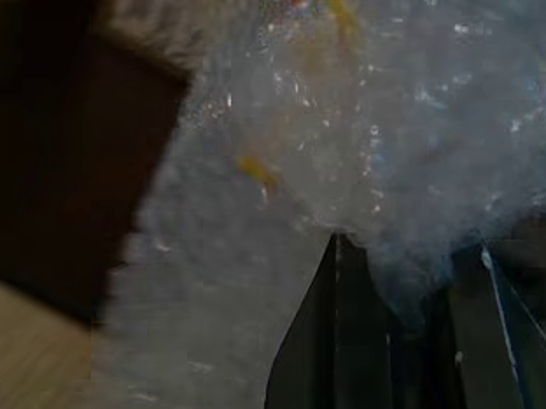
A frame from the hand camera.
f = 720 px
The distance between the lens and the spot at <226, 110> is 12.8 cm.
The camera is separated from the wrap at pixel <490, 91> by 8.8 cm.
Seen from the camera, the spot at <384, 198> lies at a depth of 8.7 cm.
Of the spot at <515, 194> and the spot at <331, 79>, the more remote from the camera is the spot at <331, 79>.
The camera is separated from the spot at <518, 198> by 8.2 cm.
